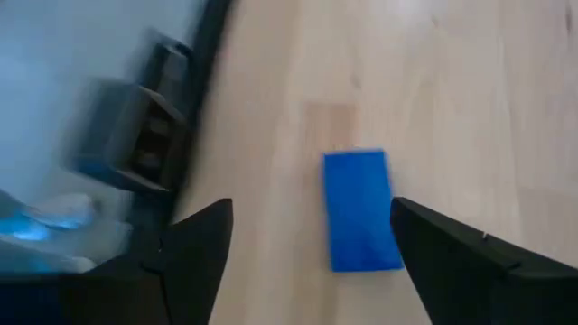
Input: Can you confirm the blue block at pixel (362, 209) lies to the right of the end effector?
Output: yes
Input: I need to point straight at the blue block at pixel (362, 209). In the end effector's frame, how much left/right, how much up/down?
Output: Go 1.1 inches to the right and 0.9 inches down.
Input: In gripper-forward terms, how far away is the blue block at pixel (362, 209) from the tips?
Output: 1.5 inches or so.
